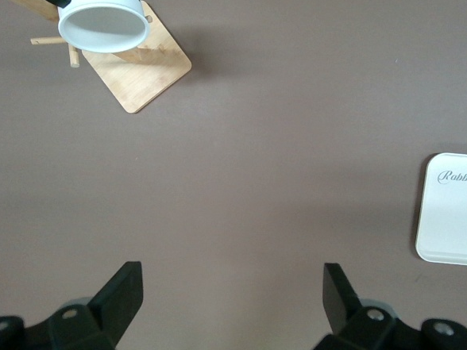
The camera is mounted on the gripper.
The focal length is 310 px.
Operator: How far in the gripper's pointing direction does the cup at [102, 18] lie beyond the fingertips, in m? Answer in a sentence.
Robot: The fingertips would come level with the cup at [102, 18] after a forward move of 0.180 m.
Operator: sideways + vertical offset from gripper axis to the cup at [102, 18]
[m] Answer in a sentence.
Robot: Lining up the fingers on the cup at [102, 18] means moving them 0.150 m to the left and 0.201 m up.
